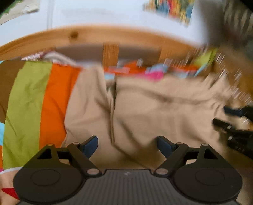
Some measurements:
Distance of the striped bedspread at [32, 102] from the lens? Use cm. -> Around 16.0 cm.
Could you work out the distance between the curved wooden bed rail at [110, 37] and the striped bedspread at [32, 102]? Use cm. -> My estimate is 25.3 cm.
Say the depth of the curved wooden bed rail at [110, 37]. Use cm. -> The camera is 27.8 cm from the curved wooden bed rail at [110, 37].
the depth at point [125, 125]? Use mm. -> Depth: 157 mm.
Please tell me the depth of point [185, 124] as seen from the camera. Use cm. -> Depth: 17.5 cm.
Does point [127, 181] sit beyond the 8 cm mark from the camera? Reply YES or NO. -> NO.
